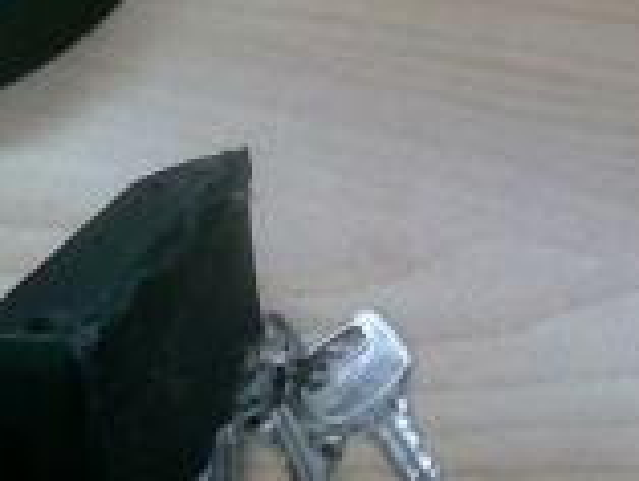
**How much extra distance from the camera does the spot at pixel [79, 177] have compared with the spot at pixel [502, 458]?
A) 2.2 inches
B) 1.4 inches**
B

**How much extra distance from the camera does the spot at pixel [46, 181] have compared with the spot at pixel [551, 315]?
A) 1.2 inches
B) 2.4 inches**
A

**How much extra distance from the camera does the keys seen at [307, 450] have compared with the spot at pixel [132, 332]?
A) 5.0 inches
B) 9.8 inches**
A

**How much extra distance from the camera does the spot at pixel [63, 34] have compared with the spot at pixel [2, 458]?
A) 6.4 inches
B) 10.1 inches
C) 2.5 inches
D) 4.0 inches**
A

